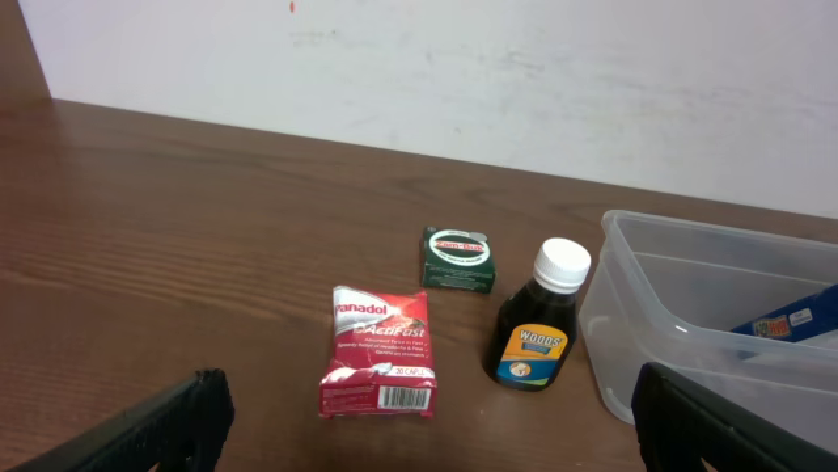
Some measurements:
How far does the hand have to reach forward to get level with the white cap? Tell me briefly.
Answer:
0.138m along the approach axis.
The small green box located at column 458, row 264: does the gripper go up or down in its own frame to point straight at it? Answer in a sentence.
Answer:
You'd move down.
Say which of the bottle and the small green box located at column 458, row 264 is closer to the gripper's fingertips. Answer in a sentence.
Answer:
Closest is the bottle.
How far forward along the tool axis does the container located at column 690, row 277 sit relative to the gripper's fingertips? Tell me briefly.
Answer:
0.229m in the pointing direction.
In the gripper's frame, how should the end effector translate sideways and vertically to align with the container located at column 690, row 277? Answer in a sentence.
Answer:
Go 0.222m right and 0.112m down.
